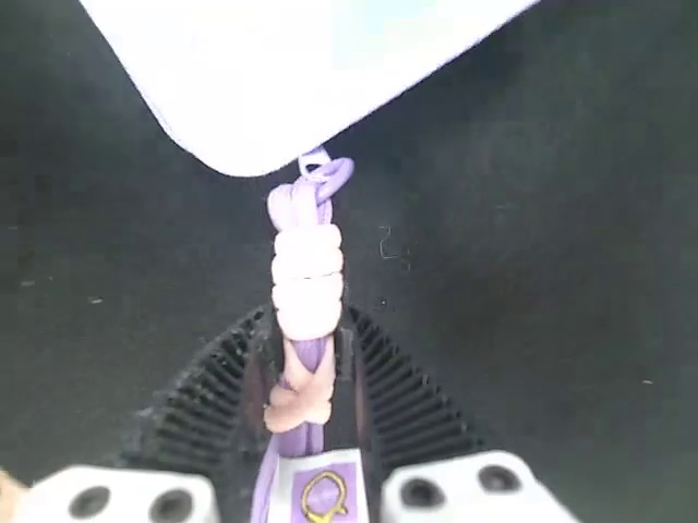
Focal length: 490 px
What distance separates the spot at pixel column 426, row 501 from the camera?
About 77 mm.

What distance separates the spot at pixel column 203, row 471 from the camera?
About 82 mm.

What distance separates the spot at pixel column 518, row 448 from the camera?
About 237 mm.

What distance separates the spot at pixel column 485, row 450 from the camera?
About 86 mm.

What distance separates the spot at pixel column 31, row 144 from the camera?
About 173 mm.

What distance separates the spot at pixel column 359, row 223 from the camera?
About 195 mm.

